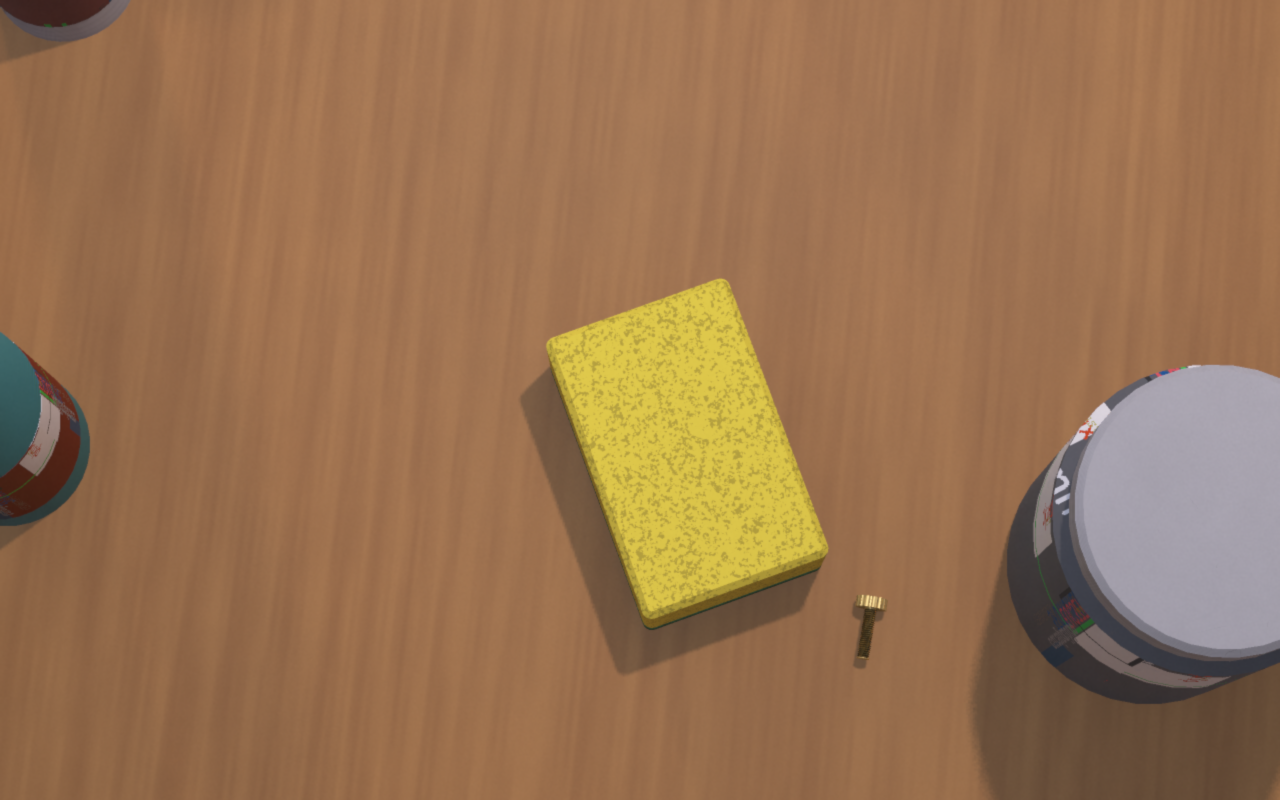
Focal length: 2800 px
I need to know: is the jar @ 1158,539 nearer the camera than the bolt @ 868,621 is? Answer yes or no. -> yes
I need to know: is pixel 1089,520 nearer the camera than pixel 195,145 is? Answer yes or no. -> yes
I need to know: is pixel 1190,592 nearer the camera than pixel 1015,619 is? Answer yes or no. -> yes
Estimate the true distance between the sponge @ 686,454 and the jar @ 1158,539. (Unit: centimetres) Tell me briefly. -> Approximately 15.7 cm.
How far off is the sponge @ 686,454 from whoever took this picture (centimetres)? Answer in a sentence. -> It's 83.0 cm away.
